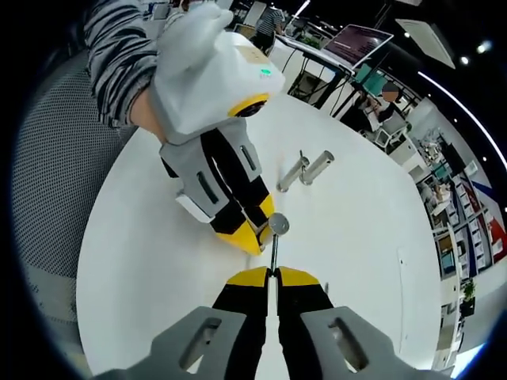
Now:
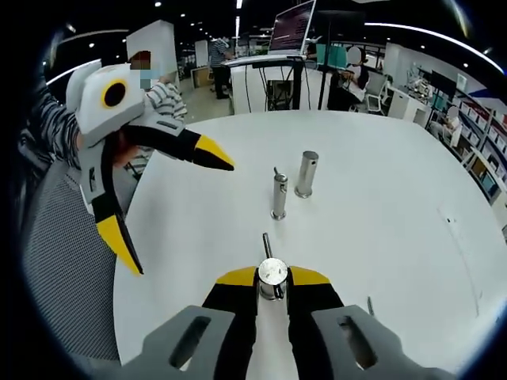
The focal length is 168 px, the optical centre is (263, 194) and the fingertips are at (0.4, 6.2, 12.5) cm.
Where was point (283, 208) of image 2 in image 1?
[289, 185]
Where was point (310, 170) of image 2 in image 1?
[321, 166]
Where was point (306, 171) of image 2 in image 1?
[319, 165]
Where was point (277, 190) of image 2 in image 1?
[296, 168]
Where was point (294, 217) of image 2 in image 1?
[293, 195]
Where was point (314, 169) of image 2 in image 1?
[325, 167]
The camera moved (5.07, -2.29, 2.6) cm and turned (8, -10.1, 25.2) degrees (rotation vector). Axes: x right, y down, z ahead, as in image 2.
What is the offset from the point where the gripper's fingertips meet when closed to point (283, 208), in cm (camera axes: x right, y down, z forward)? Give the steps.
Same point in image 1: (289, 185)
Lens distortion: small
Corrected for the turn = (289, 185) rotated by (-8, 10.1, -25.2) degrees = (318, 191)
Disparity in x = 318 − 283 = 35 px
Pixels from centre = 318 − 263 = 55 px
Depth = (focal length × move right − pixels from centre × move ahead) ÷ disparity = (168 × 5.07 − 55 × 2.6) ÷ 35 = (851.76 − 143) ÷ 35 = 708.76 ÷ 35 = 20.3 cm
Right of the camera = (x − centre x) × depth ÷ focal length = (283 − 263) × 20.3 ÷ 168 = 2.4 cm
Down from the camera = (y − centre y) × depth ÷ focal length = (208 − 194) × 20.3 ÷ 168 = 1.7 cm
Offset = (right, down, depth) − fingertips = (2.4, 1.7, 20.3) − (0.4, 6.2, 12.5) = (2.0, -4.5, 7.8) cm
Between the fingers? no
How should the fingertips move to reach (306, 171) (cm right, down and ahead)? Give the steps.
Same point in image 1: (319, 165)
Lens distortion: small
Corrected for the turn = (319, 165) rotated by (-8, 10.1, -25.2) degrees = (338, 158)
Disparity in x = 338 − 306 = 32 px
Pixels from centre = 338 − 263 = 75 px
Depth = (focal length × move right − pixels from centre × move ahead) ÷ disparity = (168 × 5.07 − 75 × 2.6) ÷ 32 = (851.76 − 195) ÷ 32 = 656.76 ÷ 32 = 20.5 cm
Right of the camera ≈ 5.5 cm
Down from the camera ≈ -2.9 cm
Offset = (right, down, depth) − fingertips = (5.5, -2.9, 20.5) − (0.4, 6.2, 12.5) = (5.1, -9.1, 8.0) cm
Between the fingers? no
